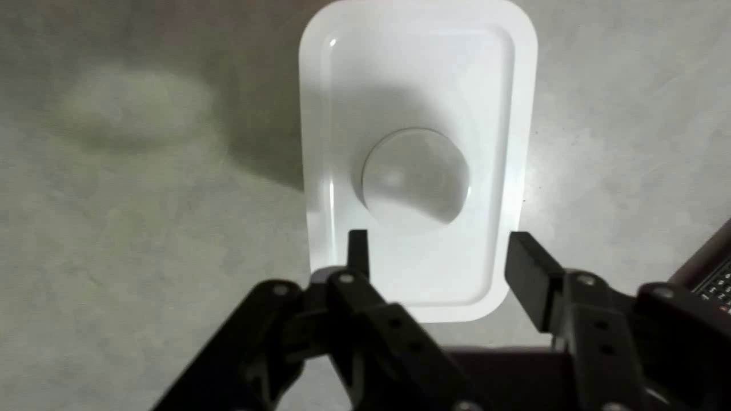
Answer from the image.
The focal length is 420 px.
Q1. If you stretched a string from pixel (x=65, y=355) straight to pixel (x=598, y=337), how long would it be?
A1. Approximately 502 millimetres.

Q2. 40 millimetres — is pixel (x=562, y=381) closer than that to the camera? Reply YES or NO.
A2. NO.

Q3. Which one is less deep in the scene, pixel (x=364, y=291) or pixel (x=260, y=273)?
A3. Pixel (x=364, y=291).

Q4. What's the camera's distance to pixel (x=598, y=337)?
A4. Approximately 91 millimetres.

